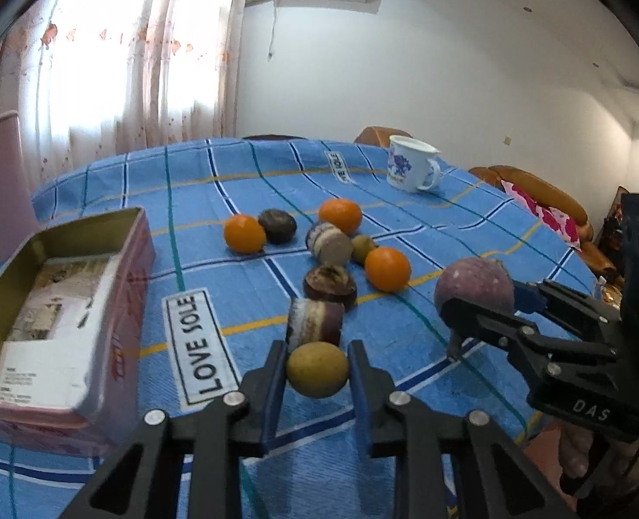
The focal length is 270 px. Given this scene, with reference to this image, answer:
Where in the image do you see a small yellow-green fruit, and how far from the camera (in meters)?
(318, 369), 0.098 meters

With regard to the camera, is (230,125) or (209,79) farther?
(230,125)

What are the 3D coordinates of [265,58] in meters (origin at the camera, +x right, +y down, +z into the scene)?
(-0.499, -1.941, 1.971)

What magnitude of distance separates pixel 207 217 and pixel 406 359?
0.833ft

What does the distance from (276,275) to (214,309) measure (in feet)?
0.197

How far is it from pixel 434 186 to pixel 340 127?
2.178 metres

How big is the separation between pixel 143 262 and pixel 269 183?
26.8cm

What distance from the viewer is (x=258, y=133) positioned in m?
2.369

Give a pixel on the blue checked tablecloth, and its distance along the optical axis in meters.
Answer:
(413, 218), 0.353 meters

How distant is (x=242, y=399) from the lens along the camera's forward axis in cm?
7.3

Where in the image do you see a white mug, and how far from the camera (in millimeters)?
[411,165], 457 millimeters

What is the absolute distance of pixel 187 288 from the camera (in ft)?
0.604

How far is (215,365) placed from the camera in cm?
13.3

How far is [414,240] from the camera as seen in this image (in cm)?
29.4

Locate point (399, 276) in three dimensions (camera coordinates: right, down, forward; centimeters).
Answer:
(6.3, 1.3, 20.2)

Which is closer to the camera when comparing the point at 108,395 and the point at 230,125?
the point at 108,395

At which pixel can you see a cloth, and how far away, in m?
(216, 270), 0.207 m

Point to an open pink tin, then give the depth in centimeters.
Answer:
(133,263), 15.4 centimeters

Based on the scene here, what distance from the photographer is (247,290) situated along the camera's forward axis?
0.192 m

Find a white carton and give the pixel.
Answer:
[51,323]

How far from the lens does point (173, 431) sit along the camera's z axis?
5.9cm

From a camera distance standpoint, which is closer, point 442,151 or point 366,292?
point 366,292

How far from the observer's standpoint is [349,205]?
0.278 m
